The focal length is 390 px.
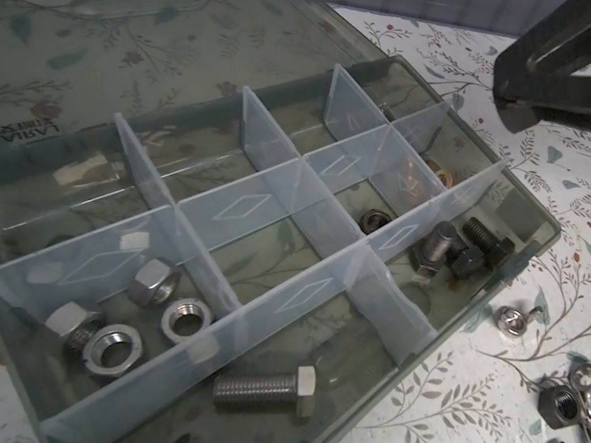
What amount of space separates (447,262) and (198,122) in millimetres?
191

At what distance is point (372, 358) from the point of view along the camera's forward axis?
232 mm

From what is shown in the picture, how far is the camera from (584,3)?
4.51 inches

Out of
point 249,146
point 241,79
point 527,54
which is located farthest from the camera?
point 241,79

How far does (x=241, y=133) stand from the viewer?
295 millimetres

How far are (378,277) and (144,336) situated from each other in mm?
125

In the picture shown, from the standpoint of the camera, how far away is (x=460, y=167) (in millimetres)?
304

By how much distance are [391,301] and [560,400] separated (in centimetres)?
14.1

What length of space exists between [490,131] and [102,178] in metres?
0.332

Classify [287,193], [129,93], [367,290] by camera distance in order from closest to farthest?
1. [367,290]
2. [287,193]
3. [129,93]

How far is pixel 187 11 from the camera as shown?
15.33 inches

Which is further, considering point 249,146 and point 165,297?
point 249,146

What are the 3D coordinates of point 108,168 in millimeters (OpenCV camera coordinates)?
(-103, -28, 264)

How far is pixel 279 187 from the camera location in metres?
0.247

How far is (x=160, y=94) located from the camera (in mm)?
329

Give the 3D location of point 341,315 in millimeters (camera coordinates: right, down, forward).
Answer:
(31, 56, 246)

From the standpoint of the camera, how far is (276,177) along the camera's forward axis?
0.237 m

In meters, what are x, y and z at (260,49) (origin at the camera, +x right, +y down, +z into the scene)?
(-0.027, -0.146, 0.378)

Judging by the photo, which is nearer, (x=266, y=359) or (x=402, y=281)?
(x=266, y=359)

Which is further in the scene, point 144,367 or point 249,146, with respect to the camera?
point 249,146

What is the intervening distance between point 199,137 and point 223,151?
0.024 meters

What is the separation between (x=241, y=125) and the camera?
0.288 metres

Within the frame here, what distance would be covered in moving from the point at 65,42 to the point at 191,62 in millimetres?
84
